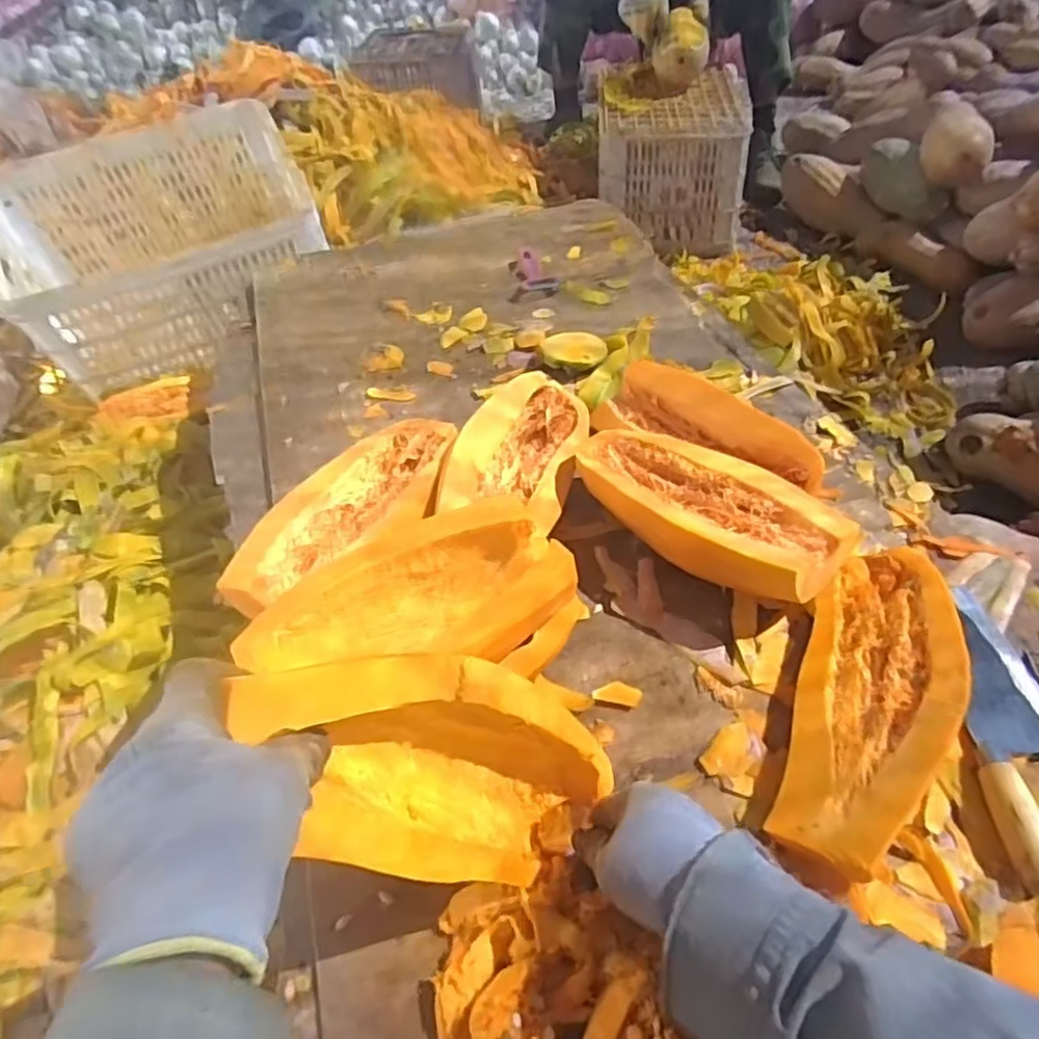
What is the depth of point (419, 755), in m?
0.365
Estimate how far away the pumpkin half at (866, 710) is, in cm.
54.3
